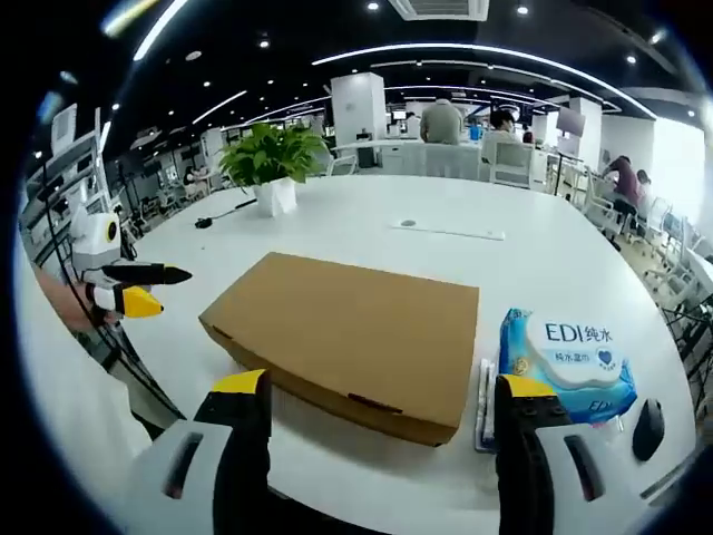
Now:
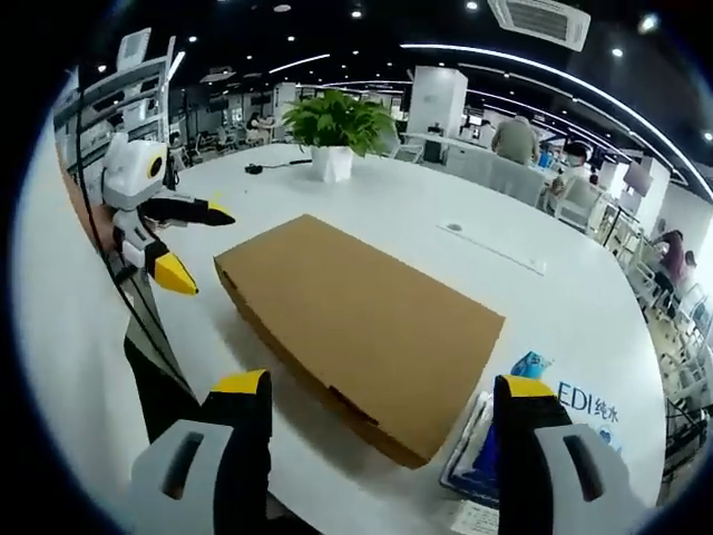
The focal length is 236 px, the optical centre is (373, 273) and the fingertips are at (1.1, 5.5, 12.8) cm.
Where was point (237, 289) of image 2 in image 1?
[232, 338]
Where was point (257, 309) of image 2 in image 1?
[258, 350]
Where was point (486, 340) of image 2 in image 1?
[468, 313]
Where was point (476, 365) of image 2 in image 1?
[466, 338]
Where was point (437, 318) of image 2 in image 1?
[418, 308]
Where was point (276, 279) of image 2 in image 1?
[266, 320]
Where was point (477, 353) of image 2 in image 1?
[464, 327]
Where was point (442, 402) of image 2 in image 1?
[450, 378]
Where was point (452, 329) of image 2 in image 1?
[435, 313]
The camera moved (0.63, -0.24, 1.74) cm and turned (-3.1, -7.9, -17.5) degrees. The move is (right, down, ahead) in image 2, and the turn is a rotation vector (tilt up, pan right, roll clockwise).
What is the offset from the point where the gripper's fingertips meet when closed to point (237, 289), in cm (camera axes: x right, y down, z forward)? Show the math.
Match in image 1: (232, 338)
Lens distortion: too large to triangulate
Estimated depth: about 19.9 cm
Right of the camera: about -13.1 cm
Down from the camera: about 1.5 cm
Offset = (right, down, depth) - fingertips = (-13.1, 1.5, 19.9) - (1.1, 5.5, 12.8) = (-14.2, -4.0, 7.1) cm
Between the fingers? no
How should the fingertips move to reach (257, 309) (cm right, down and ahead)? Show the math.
Match in image 1: (258, 350)
Lens distortion: too large to triangulate
Estimated depth: about 18.4 cm
Right of the camera: about -10.0 cm
Down from the camera: about 3.1 cm
Offset = (right, down, depth) - fingertips = (-10.0, 3.1, 18.4) - (1.1, 5.5, 12.8) = (-11.1, -2.4, 5.6) cm
Between the fingers? no
